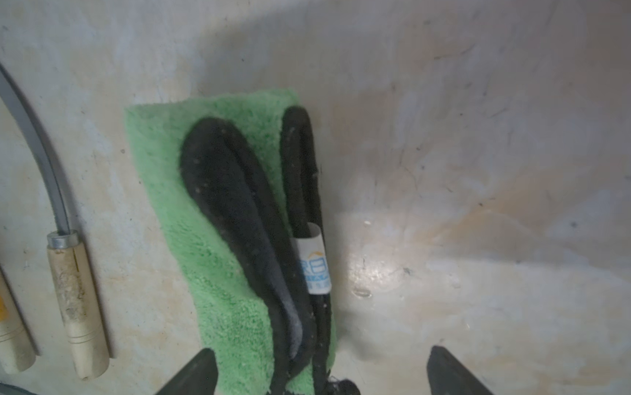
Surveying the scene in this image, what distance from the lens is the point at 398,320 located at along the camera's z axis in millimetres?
139

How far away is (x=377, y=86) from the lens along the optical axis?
0.368ft

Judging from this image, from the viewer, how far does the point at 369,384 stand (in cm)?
15.8

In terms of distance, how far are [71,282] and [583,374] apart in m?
0.342

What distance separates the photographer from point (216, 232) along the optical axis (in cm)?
8.7

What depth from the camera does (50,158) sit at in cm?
19.5

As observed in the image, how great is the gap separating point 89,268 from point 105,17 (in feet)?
0.587

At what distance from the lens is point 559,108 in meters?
0.094

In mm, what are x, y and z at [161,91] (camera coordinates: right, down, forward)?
(-88, -56, 149)

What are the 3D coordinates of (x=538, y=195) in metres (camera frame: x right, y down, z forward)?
(0.096, -0.001, 0.103)

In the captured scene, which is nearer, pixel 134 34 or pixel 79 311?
pixel 134 34

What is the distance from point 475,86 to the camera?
0.101 metres

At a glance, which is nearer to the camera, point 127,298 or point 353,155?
point 353,155

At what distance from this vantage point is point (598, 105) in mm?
90

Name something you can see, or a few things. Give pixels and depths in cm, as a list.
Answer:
- rag [223,283]: 10.1 cm

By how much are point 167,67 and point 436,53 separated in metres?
0.138

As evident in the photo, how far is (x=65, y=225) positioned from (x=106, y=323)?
0.099 metres

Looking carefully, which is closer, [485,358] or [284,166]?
[284,166]
